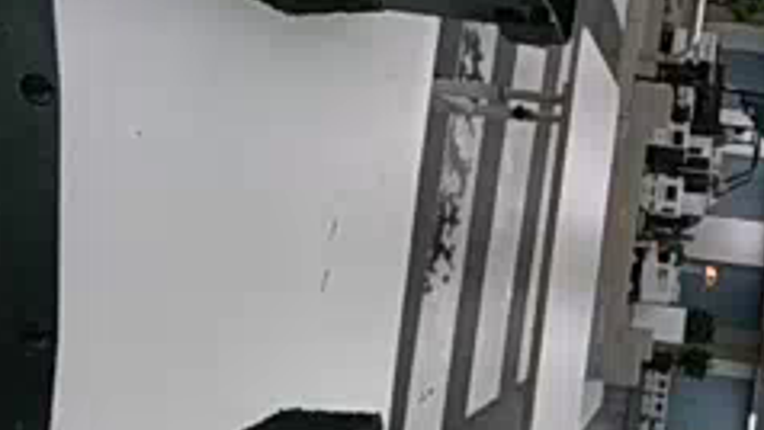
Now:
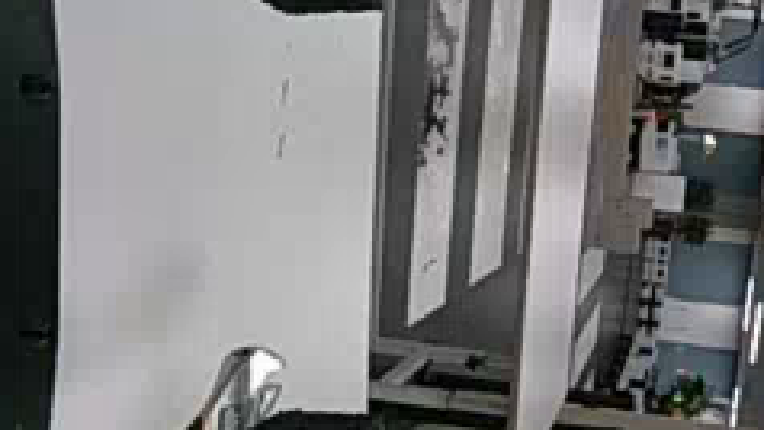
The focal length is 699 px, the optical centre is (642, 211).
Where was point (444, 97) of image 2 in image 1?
[453, 226]
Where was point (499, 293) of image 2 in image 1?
[498, 423]
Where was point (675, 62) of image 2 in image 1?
[677, 195]
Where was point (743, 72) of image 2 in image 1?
[743, 205]
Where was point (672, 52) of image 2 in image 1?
[674, 185]
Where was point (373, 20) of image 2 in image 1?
[414, 164]
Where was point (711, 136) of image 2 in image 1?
[711, 267]
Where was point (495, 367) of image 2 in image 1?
out of view
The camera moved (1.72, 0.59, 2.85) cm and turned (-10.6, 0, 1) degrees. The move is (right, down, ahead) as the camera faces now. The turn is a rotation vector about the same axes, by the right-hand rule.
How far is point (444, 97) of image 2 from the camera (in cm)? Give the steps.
Match in image 1: (453, 226)
Lens distortion: small
Corrected for the turn = (453, 226) rotated by (10.6, 0, -1) degrees = (450, 99)
Shift in x = 450 - 444 = 6 px, too small to triangulate
Depth ≈ 279.6 cm
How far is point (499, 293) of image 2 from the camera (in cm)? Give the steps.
Match in image 1: (498, 423)
Lens distortion: small
Corrected for the turn = (498, 423) rotated by (10.6, 0, -1) degrees = (506, 290)
Shift in x = 506 - 499 = 7 px, too small to triangulate
Depth ≈ 393.1 cm
